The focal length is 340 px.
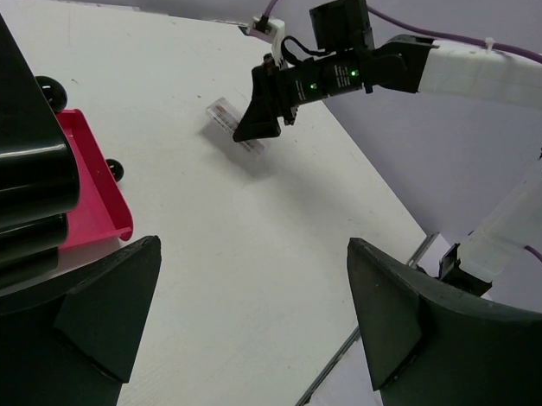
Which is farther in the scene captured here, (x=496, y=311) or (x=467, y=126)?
(x=467, y=126)

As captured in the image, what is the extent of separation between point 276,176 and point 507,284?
2.104 feet

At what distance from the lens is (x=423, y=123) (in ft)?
2.680

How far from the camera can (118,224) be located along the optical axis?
382 millimetres

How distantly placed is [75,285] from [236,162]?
0.499 m

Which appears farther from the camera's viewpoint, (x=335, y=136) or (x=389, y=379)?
(x=335, y=136)

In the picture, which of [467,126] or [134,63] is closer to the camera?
[134,63]

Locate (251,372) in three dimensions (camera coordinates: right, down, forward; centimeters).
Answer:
(-2.4, 20.1, 39.8)

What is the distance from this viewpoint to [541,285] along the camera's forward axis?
0.775 metres

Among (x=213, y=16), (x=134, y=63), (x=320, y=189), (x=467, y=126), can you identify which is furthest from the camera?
(x=213, y=16)

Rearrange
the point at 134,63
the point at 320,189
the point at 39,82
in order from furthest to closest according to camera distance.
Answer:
the point at 320,189 > the point at 134,63 > the point at 39,82

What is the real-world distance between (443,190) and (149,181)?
2.292 ft

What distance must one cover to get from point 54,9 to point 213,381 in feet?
1.944

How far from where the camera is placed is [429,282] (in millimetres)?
93

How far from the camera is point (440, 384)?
0.070 metres

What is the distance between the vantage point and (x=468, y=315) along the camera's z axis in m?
0.063

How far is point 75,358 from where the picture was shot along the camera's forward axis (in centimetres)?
8.4

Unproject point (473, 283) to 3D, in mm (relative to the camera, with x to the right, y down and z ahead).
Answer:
(323, 129, 542)

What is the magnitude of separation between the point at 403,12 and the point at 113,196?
29.49 inches

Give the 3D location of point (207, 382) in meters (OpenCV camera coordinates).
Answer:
(-0.070, 0.195, 0.364)

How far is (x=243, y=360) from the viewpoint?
1.314 feet

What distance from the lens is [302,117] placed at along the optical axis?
789 millimetres

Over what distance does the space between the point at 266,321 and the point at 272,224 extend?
0.161 meters
